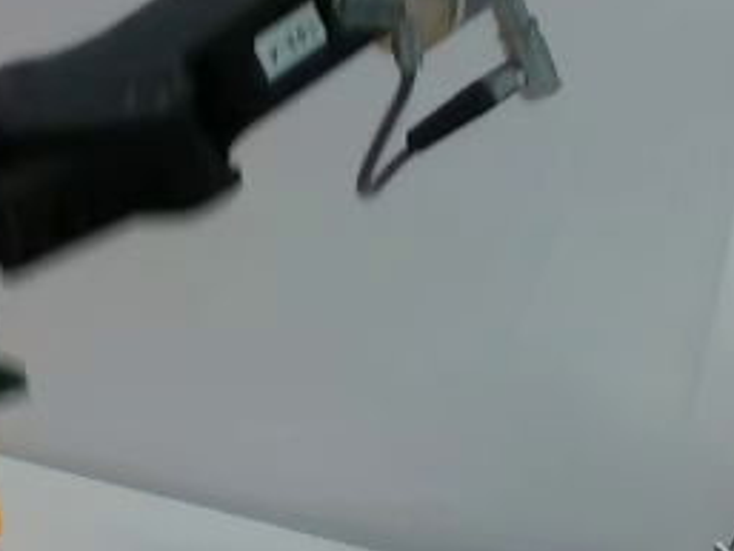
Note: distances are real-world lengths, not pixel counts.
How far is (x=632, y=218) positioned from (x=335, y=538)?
207 millimetres

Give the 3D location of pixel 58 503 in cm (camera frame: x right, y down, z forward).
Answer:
(-14.0, 10.4, 78.1)

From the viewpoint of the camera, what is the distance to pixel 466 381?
0.82 metres

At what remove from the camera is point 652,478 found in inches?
32.08

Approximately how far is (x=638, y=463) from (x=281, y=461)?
0.17 meters

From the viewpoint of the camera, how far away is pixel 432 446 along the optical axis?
82.6cm

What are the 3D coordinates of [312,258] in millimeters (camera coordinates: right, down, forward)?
(-26, -8, 824)

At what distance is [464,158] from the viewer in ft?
2.65

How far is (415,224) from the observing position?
81.6 cm

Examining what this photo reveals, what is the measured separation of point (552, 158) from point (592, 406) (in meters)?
0.12

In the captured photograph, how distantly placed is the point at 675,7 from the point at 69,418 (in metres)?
0.35

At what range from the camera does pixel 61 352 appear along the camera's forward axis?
2.775 ft

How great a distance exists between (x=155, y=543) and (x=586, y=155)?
0.26m

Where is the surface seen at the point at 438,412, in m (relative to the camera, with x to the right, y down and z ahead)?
(0.034, 0.065, 0.824)

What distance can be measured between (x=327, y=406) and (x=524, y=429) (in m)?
0.09

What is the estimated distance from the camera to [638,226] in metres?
0.80

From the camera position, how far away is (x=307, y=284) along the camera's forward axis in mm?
826

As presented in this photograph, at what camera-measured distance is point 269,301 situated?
2.719ft
